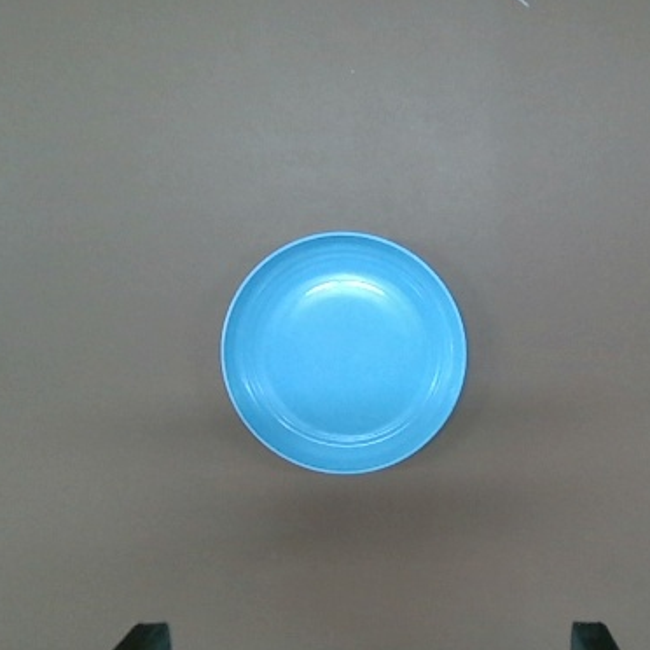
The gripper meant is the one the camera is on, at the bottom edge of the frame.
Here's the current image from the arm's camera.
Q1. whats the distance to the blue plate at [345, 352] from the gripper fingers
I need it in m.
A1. 0.415 meters

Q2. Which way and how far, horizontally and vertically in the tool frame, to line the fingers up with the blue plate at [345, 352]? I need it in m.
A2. left: 0.050 meters, up: 0.051 meters

